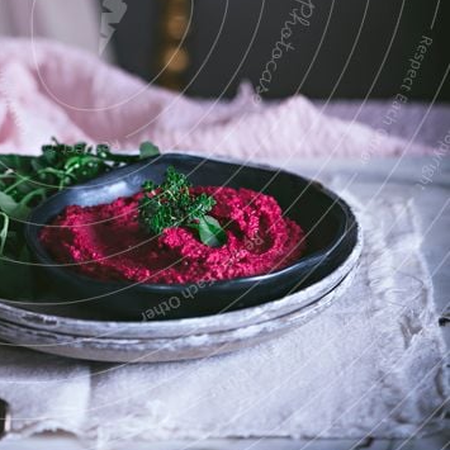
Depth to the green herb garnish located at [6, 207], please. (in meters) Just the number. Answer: 0.996
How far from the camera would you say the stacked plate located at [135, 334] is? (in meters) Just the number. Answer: 0.865
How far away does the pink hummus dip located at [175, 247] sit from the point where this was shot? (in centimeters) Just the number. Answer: 91.2
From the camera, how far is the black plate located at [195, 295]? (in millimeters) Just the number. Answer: 876
